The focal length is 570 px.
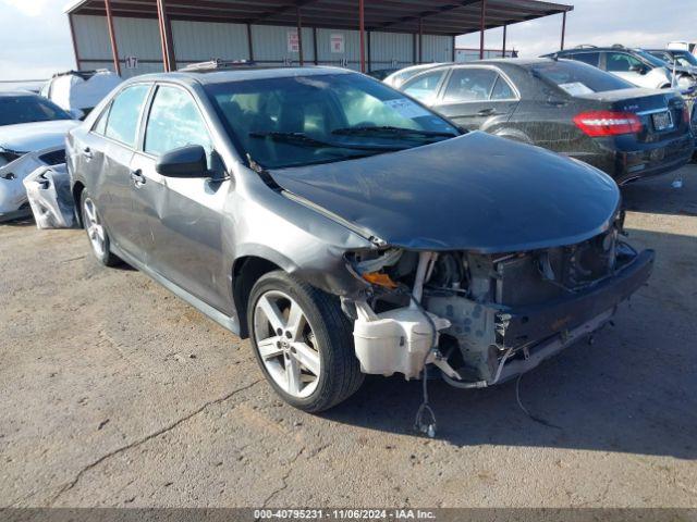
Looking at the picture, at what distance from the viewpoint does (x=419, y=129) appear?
3.75 m

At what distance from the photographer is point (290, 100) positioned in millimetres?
3541

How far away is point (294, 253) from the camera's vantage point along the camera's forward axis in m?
2.52

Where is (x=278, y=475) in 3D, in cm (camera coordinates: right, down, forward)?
(-31, 94, 248)

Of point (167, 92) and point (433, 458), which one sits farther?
point (167, 92)

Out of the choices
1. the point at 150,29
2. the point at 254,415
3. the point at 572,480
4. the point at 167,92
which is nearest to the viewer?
the point at 572,480

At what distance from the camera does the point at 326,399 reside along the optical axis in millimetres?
2699

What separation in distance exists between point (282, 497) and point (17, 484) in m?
1.22

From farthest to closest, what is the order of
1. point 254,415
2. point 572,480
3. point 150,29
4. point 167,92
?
point 150,29 → point 167,92 → point 254,415 → point 572,480

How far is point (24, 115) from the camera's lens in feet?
28.2

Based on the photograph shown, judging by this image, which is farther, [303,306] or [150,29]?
[150,29]

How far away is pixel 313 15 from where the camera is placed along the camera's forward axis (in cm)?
2153

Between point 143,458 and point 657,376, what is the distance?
267 centimetres

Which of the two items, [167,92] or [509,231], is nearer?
[509,231]

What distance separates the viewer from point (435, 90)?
23.4ft

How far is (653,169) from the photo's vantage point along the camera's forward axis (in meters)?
5.75

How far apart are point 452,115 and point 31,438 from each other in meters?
5.48

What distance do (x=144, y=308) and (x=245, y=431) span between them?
6.46 ft

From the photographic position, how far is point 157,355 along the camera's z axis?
11.9 ft

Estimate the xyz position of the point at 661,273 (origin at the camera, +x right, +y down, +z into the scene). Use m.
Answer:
(2.44, 0.10, 4.40)

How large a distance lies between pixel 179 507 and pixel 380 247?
1361 millimetres

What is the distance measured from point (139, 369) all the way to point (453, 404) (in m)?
1.90

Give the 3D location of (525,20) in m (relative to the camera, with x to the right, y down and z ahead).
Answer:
(8.15, -11.10, 26.02)
